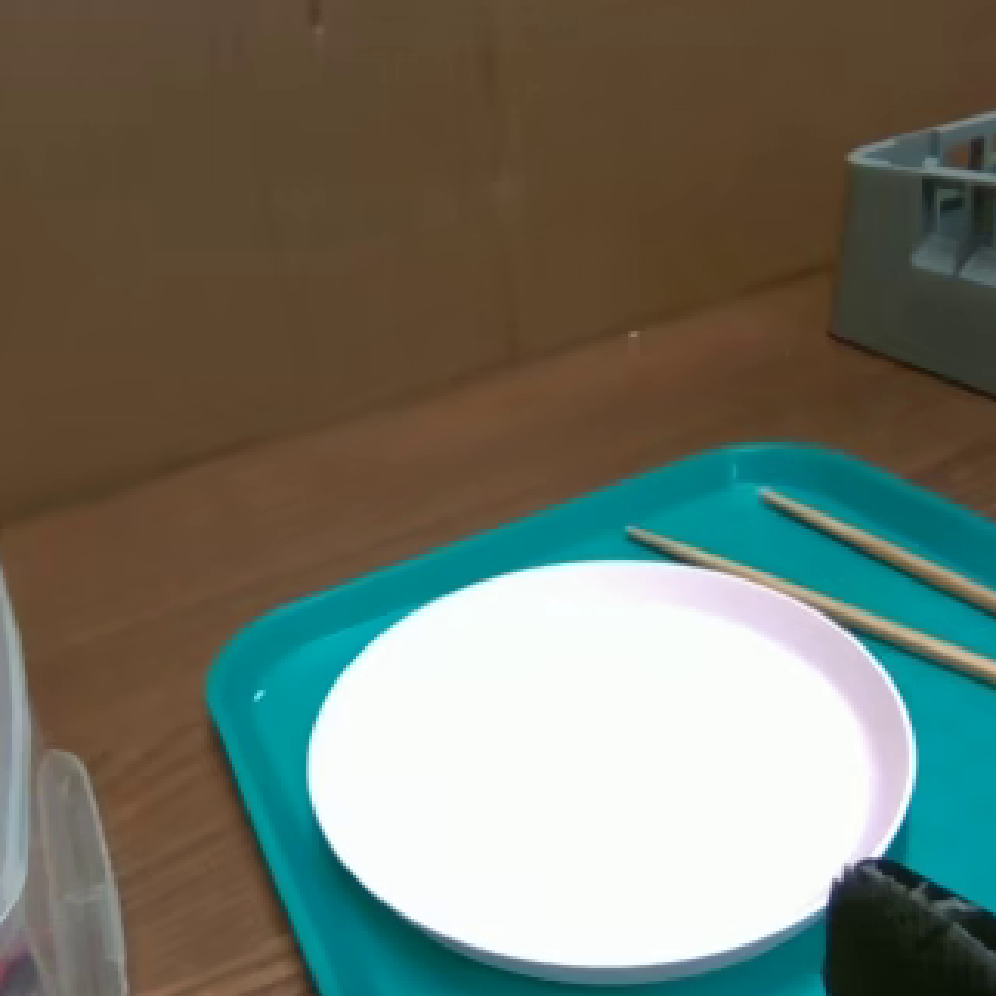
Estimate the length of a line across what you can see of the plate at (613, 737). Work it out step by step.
Actual span ≈ 17.9 cm
Opposite edges: (307, 771), (914, 771)
Span in the image = 914 - 307 = 607 px
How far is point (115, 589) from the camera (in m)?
0.506
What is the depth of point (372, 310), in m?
0.616
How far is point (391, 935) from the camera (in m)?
0.292
